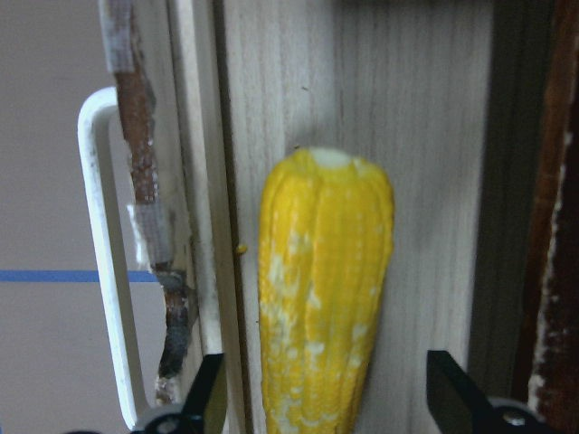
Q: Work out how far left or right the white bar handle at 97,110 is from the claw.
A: 0.090 m to the left
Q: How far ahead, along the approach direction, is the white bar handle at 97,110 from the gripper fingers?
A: 0.017 m
